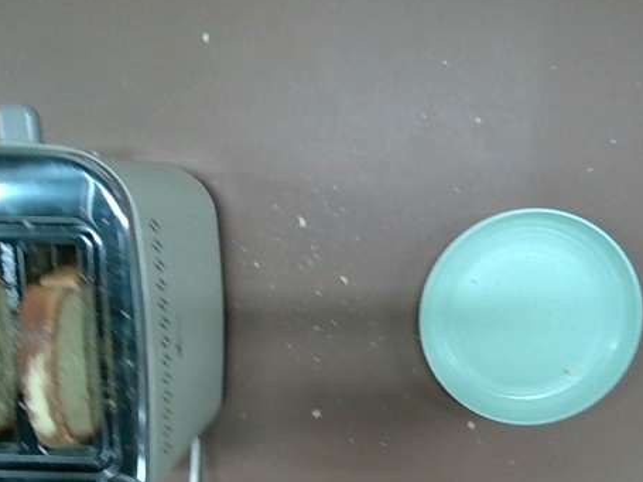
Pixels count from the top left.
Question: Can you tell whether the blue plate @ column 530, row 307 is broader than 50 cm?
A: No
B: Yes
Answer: A: No

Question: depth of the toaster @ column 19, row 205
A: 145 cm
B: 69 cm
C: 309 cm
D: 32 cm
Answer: D: 32 cm

